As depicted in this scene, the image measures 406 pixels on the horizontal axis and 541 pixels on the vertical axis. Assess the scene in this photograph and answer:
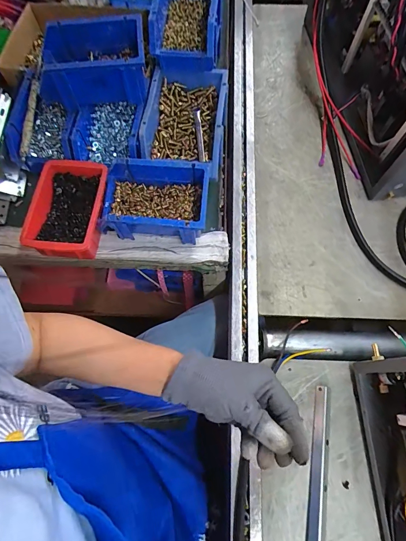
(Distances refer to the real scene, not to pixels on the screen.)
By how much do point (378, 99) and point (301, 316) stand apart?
0.40 meters

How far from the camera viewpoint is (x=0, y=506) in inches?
7.56

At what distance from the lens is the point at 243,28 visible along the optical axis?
2.274ft

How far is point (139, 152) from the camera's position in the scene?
1.638 feet

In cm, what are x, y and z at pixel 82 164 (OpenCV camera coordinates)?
(-18.6, -16.3, 49.8)

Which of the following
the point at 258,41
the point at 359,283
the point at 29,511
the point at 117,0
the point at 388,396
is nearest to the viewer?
the point at 29,511

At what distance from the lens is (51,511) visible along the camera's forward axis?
0.22 metres

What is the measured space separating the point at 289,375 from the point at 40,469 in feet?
1.11

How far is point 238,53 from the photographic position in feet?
2.19

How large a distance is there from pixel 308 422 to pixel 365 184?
39.4 centimetres

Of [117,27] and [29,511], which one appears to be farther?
[117,27]

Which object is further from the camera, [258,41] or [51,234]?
[258,41]

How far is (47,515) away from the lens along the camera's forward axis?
0.22 metres

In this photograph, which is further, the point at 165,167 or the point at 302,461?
the point at 165,167

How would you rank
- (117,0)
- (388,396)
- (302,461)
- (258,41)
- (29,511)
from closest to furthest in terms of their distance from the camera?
(29,511), (302,461), (388,396), (117,0), (258,41)

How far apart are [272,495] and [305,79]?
70.3 cm

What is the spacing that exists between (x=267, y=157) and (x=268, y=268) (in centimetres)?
21.2

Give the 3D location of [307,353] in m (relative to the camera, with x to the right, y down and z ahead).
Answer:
(0.155, 0.123, 0.483)

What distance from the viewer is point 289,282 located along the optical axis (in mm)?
512

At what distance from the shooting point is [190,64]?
0.53m

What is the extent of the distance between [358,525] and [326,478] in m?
0.06

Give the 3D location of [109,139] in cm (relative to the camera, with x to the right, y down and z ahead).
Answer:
(-15.3, -21.5, 53.2)

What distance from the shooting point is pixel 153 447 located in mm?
485
